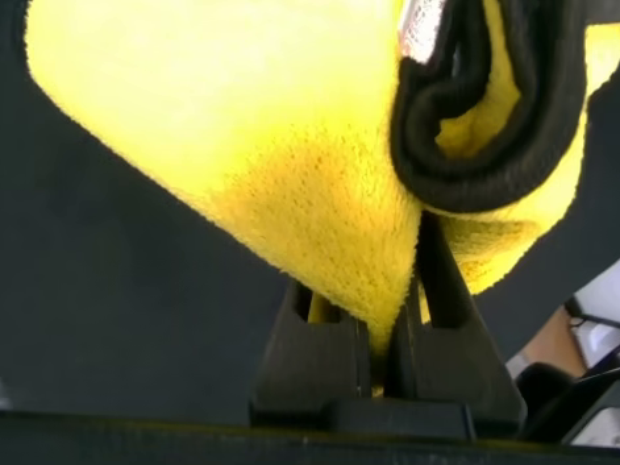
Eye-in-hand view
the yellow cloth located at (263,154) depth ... 8.3 cm
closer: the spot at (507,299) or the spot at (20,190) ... the spot at (20,190)
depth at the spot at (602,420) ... 35.3 cm
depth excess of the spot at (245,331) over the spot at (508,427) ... 20.0 cm
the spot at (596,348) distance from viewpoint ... 109.0 cm
